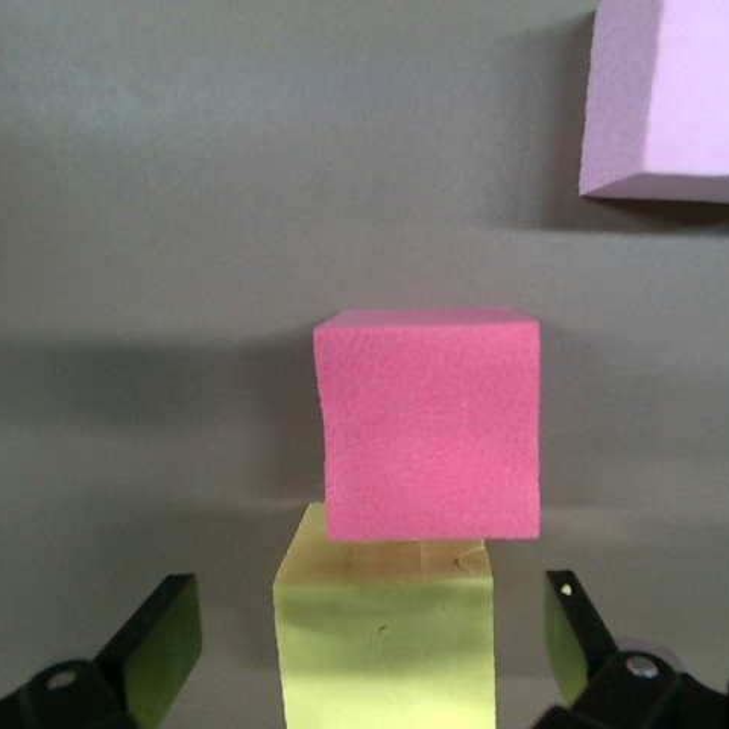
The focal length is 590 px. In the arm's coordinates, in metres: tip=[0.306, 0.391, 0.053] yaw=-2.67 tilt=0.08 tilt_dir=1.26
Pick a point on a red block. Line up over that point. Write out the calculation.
Red block: at (427, 427)
Where the gripper would land: (373, 580)
Error right in the image ≈ 0.015 m
Error up in the image ≈ 0.044 m
Image right, in the arm's axes = (cos(yaw), sin(yaw)) = (cos(-2.67), sin(-2.67)) = (-0.891, -0.454)
Image up, in the arm's axes = (-sin(yaw), cos(yaw)) = (0.454, -0.891)
Move = error right × image right + error up × image up = 0.015 × (-0.891, -0.454) + 0.044 × (0.454, -0.891) = (0.007, -0.046) m
Goal = tip + move = (0.306, 0.391) + (0.007, -0.046) = (0.313, 0.345) m
Length of the move = √(0.007² + (-0.046)²) = 0.047 m
Lined up to begin with (within 0.02 m)? 0.047 ≥ 0.02, so no
